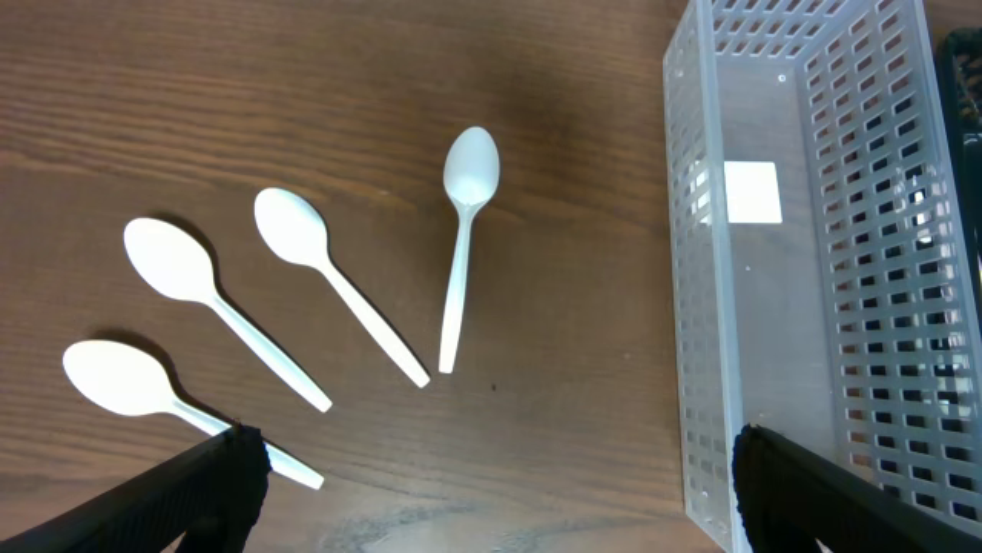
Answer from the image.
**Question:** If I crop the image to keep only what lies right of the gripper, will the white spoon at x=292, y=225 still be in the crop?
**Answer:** no

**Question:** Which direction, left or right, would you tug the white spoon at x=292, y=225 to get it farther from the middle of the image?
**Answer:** left

